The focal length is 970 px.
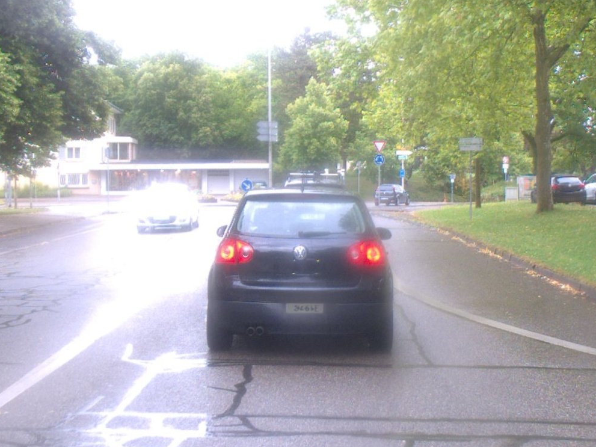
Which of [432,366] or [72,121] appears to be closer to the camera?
[432,366]

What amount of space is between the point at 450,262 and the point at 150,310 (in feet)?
31.8

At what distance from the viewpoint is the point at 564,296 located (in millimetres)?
14277

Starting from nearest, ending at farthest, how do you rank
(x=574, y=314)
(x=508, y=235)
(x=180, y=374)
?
(x=180, y=374) < (x=574, y=314) < (x=508, y=235)

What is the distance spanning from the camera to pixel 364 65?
3039cm

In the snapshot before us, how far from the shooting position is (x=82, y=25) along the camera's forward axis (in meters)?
42.1

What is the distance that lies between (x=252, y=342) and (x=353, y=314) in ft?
4.48

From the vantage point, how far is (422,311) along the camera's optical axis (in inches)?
470

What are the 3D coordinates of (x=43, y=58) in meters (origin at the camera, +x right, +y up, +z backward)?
(-11.47, 7.09, -43.66)

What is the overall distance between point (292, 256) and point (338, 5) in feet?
80.1

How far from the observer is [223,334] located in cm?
865

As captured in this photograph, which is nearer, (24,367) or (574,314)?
(24,367)

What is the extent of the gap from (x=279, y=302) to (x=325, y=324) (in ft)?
1.44

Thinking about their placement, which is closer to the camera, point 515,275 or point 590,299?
point 590,299

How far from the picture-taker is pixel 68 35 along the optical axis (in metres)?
42.2

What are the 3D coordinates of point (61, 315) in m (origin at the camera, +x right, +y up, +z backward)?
(-2.76, -1.02, -11.40)

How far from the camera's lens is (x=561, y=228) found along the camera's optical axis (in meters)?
27.4

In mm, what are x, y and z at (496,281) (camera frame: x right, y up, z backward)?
(3356, -924, -16393)

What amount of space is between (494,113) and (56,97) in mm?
18248

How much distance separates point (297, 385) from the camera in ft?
25.8

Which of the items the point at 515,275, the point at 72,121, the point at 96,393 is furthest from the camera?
the point at 72,121

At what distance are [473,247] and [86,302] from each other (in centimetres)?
1469

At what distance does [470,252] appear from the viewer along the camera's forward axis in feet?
76.1
